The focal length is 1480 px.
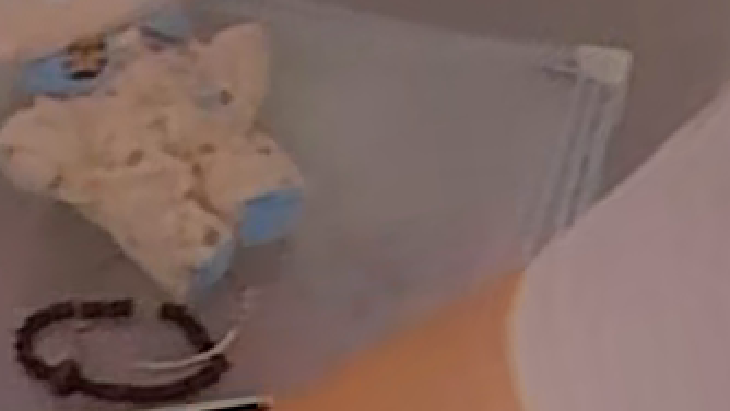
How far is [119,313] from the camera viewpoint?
23.23 inches

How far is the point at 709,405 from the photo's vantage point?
0.953ft

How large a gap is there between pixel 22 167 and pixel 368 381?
0.845 ft

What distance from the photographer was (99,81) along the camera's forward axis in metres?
0.600

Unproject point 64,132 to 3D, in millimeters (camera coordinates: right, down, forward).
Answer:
(-120, -30, 588)

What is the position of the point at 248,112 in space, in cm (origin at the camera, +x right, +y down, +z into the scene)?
(-5.0, -4.0, 63.6)

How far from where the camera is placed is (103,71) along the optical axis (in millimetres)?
600

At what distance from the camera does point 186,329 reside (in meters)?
0.583

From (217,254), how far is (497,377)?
0.812ft

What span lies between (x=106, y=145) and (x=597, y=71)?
0.756 ft

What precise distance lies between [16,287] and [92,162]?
5.14 inches

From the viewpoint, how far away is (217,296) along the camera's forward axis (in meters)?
0.608

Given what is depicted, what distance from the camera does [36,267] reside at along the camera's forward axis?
0.710 metres

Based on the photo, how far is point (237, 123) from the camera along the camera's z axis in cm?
62.1

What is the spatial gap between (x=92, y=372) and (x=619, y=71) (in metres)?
0.283

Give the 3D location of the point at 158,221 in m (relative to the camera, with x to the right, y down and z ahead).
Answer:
(-0.082, 0.006, 0.587)

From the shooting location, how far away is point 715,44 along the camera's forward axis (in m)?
0.956
